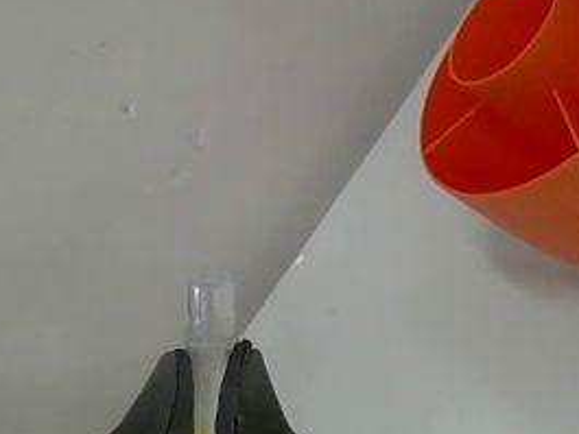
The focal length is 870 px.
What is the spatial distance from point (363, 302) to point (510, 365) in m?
0.152

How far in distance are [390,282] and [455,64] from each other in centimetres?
20.7

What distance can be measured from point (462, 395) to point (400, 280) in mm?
113

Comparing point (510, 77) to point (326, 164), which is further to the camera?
point (326, 164)

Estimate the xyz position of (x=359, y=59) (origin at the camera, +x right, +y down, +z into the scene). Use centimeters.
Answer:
(5.4, -12.2, 68.4)

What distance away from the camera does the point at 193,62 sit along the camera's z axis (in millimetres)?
652

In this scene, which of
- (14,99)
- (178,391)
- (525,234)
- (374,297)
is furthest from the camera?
(14,99)

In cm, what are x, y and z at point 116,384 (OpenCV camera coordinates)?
(-14.8, 14.4, 72.8)

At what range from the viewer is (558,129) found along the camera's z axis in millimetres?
382

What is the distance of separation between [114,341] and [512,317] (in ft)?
1.203

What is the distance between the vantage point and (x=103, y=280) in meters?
0.693

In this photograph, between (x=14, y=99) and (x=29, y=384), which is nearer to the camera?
(x=14, y=99)

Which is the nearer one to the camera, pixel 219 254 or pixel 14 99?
pixel 14 99

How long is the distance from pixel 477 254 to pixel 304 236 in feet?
0.756

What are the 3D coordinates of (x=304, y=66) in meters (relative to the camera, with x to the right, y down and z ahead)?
(0.011, -0.116, 0.675)

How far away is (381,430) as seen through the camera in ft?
1.664

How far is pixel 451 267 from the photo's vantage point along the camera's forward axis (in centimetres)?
52.8

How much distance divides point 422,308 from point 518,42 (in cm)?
18.6

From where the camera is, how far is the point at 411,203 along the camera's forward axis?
596 mm

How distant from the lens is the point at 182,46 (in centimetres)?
64.6

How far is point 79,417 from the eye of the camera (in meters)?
0.730

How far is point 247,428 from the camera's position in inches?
4.02

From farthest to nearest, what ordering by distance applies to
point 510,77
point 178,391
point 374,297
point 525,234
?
point 374,297 > point 525,234 > point 510,77 > point 178,391
